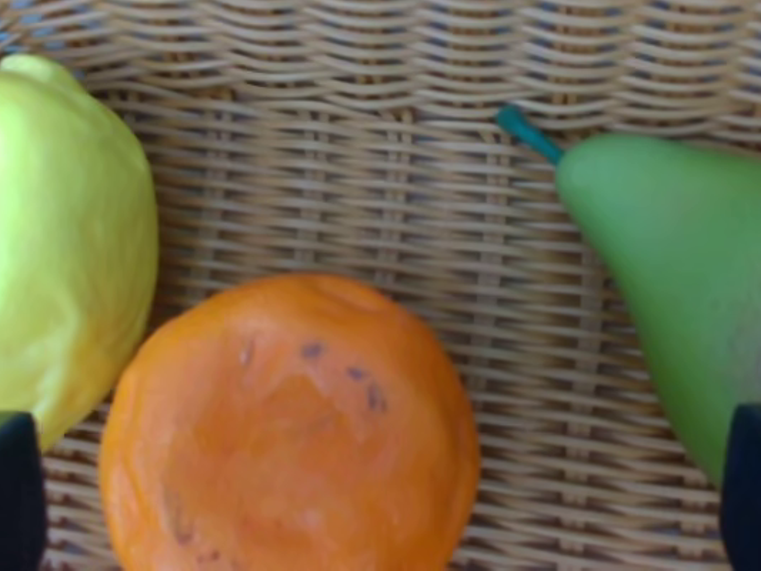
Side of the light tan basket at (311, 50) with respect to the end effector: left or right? The answer is left.
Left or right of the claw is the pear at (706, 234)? Right, no doubt.
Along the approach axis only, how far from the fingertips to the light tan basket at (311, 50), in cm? That'd be 11.0 cm.
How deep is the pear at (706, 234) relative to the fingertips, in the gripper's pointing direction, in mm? Looks like 42 mm.
